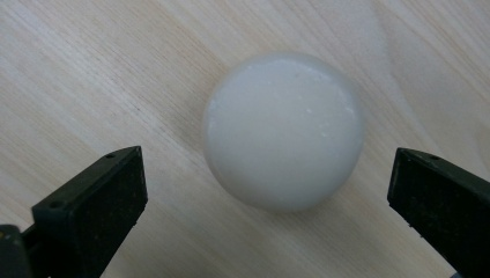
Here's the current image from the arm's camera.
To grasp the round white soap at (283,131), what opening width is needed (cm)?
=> Around 6.2 centimetres across.
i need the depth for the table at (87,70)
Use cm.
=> I'd estimate 12.8 centimetres.
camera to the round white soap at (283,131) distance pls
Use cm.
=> It's roughly 9.4 centimetres from the lens.
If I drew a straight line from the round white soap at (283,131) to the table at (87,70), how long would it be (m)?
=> About 0.106 metres, straight-line.
